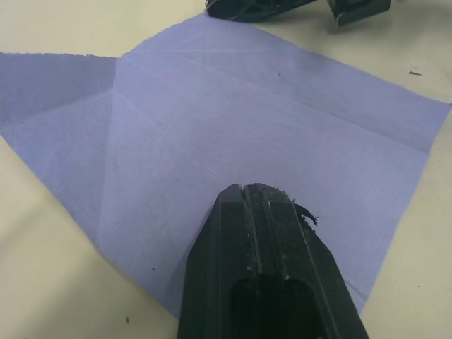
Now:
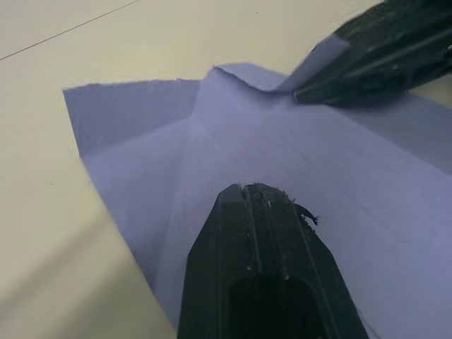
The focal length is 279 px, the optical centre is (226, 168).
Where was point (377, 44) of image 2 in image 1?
moved
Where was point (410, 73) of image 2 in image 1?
moved
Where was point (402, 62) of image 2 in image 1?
moved
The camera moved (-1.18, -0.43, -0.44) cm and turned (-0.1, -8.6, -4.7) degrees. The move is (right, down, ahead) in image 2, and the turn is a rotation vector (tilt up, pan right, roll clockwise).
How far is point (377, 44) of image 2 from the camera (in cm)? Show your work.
In image 1: it moved, so can't triangulate
Depth ≈ 9.8 cm
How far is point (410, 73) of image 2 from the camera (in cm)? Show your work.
In image 1: it moved, so can't triangulate
Depth ≈ 9.1 cm
